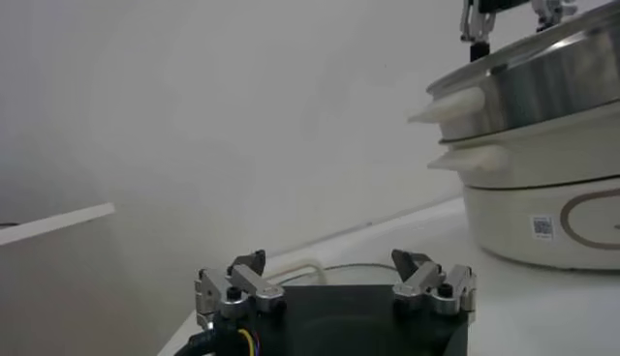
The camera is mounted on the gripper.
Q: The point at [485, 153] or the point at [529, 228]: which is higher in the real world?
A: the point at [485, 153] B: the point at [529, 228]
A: A
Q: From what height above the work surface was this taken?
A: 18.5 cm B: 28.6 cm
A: A
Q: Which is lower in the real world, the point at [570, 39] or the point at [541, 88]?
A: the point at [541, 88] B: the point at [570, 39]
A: A
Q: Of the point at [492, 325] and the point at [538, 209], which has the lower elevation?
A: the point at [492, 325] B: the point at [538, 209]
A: A
